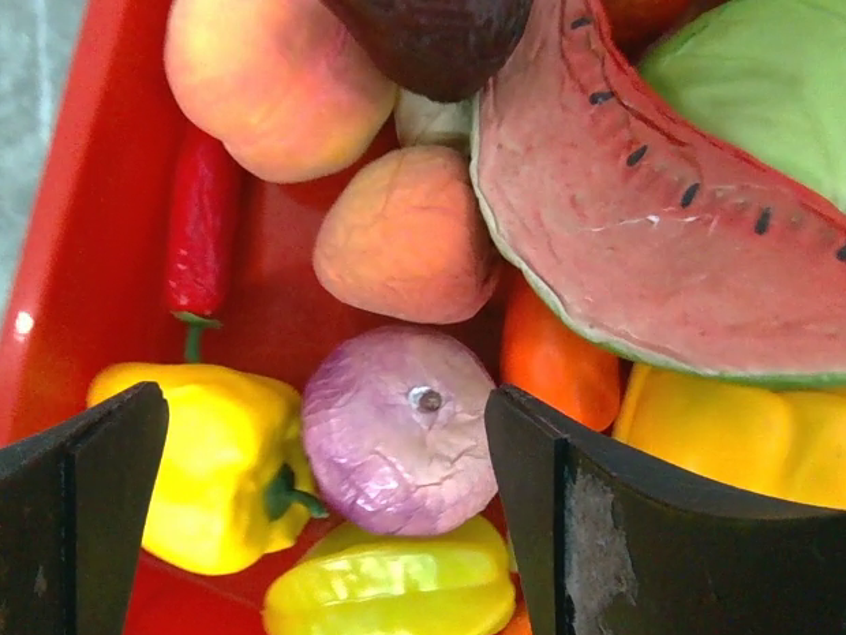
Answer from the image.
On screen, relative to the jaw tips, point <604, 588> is lower.
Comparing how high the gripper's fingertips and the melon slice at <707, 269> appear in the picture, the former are lower.
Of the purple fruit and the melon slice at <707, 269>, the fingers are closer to the purple fruit.
